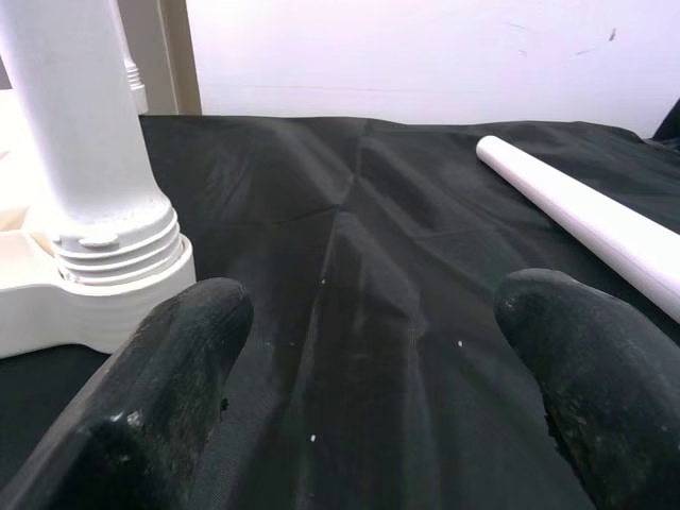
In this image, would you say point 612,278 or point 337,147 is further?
point 337,147

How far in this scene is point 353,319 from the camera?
19.1 cm

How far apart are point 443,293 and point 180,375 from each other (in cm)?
16.0

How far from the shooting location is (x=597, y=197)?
24.8cm

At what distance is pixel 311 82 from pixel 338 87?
3.1cm

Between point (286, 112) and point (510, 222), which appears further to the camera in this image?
point (286, 112)

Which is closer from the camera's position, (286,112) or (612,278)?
(612,278)

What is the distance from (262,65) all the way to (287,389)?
434mm

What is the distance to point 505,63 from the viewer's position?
467mm

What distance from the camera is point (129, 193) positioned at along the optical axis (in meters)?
0.155

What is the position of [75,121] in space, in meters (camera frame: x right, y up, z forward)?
(-0.085, 0.041, 0.136)

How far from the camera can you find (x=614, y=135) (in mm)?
416

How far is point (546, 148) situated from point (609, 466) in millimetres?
372

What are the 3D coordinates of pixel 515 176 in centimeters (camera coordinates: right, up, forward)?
(12.7, 5.1, 30.8)

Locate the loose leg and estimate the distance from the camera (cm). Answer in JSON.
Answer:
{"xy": [584, 218], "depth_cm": 24.0}

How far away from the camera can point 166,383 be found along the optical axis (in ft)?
0.202

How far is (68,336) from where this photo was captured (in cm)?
16.7

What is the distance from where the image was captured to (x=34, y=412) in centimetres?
14.4
